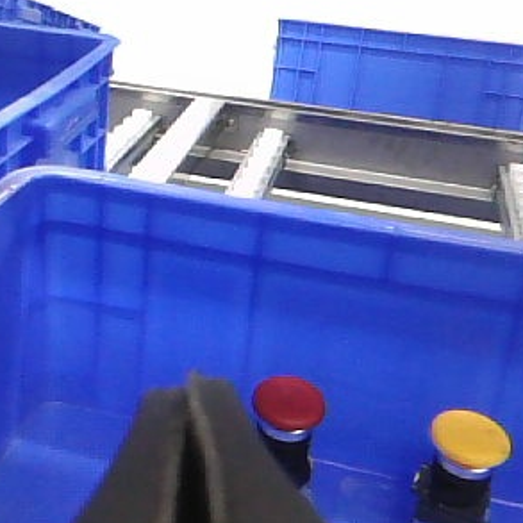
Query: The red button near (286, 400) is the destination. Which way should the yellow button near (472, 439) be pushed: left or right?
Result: left
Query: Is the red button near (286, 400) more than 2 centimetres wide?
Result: yes
